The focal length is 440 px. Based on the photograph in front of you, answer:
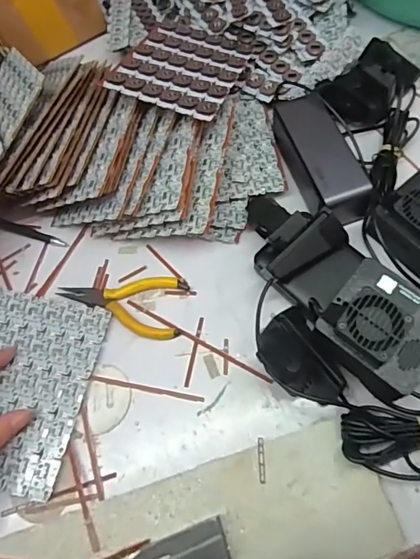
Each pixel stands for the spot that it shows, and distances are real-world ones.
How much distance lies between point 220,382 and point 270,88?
1.005 feet

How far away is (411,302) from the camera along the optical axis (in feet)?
1.032

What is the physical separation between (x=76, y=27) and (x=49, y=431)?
1.516 ft

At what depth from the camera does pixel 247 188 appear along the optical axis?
42.4 cm

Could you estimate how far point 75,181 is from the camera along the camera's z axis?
1.326 ft

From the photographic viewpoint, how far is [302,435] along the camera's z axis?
352mm

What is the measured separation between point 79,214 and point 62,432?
7.50 inches

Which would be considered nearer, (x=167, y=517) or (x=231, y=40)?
(x=167, y=517)

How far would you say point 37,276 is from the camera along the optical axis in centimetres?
44.0

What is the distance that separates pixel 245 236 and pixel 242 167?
7.1 centimetres

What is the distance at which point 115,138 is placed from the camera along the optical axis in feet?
1.317

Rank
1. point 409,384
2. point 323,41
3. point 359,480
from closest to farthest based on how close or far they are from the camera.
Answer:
point 409,384 < point 359,480 < point 323,41

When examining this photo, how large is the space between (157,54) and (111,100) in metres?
0.069

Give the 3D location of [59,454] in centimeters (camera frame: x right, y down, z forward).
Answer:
(-11.9, 13.5, 37.4)

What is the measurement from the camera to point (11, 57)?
0.425 m

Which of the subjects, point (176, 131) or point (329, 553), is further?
point (176, 131)

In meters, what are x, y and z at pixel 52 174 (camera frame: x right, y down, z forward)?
(-0.144, -0.098, 0.398)

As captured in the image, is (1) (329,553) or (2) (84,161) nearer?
(1) (329,553)

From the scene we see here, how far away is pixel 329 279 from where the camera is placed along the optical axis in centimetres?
38.2

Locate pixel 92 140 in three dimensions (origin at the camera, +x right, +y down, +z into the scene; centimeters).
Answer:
(-11.4, -13.6, 41.4)

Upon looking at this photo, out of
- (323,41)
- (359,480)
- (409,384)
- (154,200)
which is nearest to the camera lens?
(409,384)

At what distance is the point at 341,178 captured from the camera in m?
0.374

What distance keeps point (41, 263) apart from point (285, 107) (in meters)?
0.289
